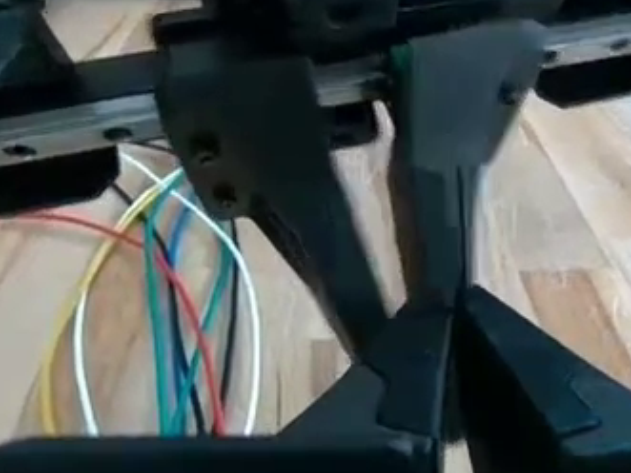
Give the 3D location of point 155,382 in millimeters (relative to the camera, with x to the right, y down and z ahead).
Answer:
(-52, 48, 216)

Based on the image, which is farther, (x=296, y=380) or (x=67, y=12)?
(x=67, y=12)

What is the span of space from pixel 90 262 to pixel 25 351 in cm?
4.8

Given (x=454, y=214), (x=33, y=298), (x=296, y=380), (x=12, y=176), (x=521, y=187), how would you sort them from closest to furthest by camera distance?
(x=454, y=214) < (x=12, y=176) < (x=296, y=380) < (x=33, y=298) < (x=521, y=187)

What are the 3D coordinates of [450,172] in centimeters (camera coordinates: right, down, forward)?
(2.7, -1.2, 11.8)

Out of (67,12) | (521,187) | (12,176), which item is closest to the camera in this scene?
(12,176)

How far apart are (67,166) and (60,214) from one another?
0.138 m

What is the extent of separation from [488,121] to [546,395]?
0.070 metres

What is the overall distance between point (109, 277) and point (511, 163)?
7.97 inches

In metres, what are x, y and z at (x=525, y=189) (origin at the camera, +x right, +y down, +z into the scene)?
(0.105, -0.023, 0.299)

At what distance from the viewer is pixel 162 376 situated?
0.218 metres

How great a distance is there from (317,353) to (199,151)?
11.7 cm

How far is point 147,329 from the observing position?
235 millimetres

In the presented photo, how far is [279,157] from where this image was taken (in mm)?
117

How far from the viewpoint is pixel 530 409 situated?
0.207ft

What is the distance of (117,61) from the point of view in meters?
0.137

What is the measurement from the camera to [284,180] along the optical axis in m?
0.118

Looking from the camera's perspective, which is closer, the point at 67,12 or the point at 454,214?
the point at 454,214

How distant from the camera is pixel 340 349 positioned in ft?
0.734

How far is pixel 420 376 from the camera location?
69 mm

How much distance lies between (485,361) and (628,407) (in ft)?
0.072

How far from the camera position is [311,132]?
0.116 metres

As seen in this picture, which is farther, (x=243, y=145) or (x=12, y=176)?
(x=12, y=176)
